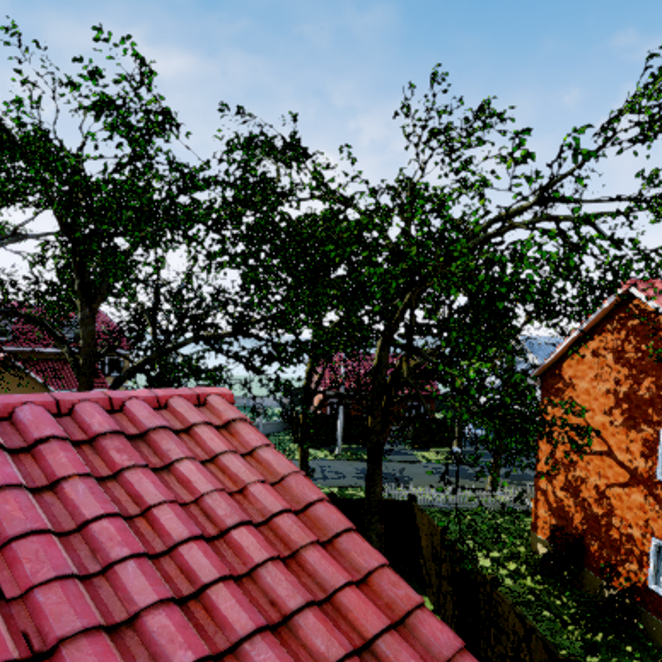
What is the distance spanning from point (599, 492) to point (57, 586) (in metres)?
17.7

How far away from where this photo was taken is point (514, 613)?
439 inches

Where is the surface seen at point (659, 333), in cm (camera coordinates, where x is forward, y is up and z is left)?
(1548, -13, -903)

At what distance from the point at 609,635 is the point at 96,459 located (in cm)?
1592

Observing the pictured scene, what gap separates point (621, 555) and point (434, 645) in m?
14.4

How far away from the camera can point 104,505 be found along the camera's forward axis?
4.17 meters

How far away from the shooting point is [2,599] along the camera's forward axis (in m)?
3.24

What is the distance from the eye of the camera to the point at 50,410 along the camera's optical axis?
5.07 m

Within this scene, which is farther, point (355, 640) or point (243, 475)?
point (243, 475)

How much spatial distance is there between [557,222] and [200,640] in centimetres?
1596

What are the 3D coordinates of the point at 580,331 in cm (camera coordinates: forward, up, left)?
(1857, -10, -828)

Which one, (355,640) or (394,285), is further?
(394,285)

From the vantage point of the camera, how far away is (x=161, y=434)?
5.43m

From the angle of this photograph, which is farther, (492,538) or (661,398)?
(492,538)

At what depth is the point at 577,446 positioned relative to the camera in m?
14.3

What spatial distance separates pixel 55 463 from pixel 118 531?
35.3 inches

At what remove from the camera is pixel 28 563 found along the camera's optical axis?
343cm

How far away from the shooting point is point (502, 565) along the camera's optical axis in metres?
19.5

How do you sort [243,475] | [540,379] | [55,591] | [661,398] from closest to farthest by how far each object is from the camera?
[55,591] → [243,475] → [661,398] → [540,379]

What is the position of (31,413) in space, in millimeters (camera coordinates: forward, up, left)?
(4821, -763, 2733)

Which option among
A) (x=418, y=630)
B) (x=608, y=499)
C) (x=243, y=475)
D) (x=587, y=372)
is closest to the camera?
(x=418, y=630)

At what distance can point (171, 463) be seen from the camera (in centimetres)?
514

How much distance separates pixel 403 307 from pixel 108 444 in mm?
11166
